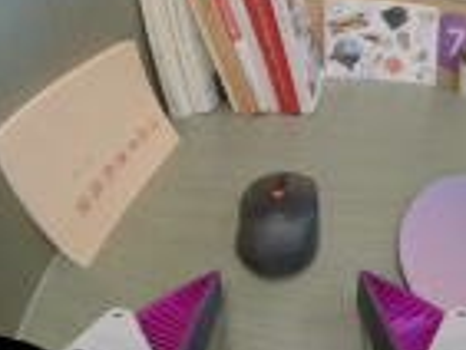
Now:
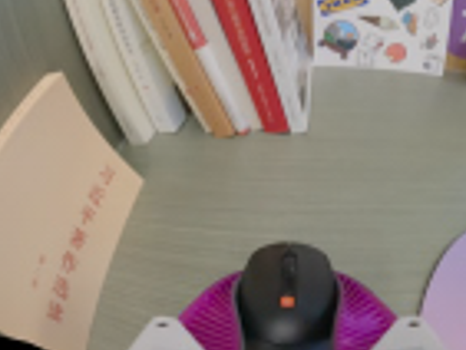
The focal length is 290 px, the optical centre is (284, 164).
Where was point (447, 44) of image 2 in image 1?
[437, 57]
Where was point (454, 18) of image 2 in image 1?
[441, 34]
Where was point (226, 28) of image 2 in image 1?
[256, 27]
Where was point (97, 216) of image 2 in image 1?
[140, 149]
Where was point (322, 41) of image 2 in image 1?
[332, 55]
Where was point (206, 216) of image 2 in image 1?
[228, 160]
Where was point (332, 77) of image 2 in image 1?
[340, 85]
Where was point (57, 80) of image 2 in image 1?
[130, 45]
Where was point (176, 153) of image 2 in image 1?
[209, 125]
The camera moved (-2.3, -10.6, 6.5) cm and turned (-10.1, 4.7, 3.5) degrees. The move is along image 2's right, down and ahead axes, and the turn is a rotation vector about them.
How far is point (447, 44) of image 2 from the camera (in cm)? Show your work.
In image 1: (437, 57)
Lens distortion: too large to triangulate
Estimated depth ≈ 38.2 cm
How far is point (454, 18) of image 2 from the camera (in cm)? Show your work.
In image 1: (441, 34)
Lens distortion: too large to triangulate
Estimated depth ≈ 34.7 cm
